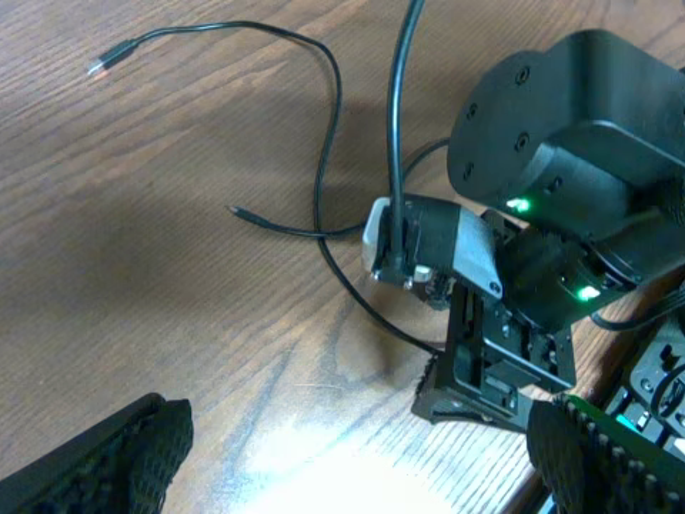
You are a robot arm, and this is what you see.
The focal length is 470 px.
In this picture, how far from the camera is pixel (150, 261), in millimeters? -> roughly 344 millimeters
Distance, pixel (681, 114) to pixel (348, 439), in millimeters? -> roughly 278 millimeters
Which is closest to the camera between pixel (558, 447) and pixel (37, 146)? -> pixel (558, 447)
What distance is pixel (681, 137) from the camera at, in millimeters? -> roughly 142 millimeters
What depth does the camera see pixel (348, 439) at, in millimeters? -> roughly 331 millimeters
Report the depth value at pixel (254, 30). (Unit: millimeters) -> roughly 413 millimeters
